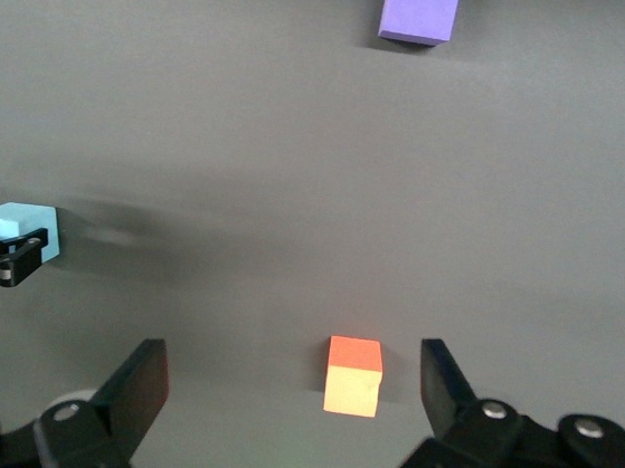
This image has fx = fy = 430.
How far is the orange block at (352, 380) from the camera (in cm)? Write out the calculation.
Physical size ≈ 8.4 cm
Endpoints: (349, 413), (358, 339)
Size in pixels = √((358 − 349)² + (413 − 339)²) = 75 px
Depth = focal length × physical size / size in pixels = 430 × 8.4 / 75 = 48.2 cm
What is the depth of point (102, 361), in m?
0.578
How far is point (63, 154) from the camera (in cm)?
50.7
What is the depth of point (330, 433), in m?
0.580
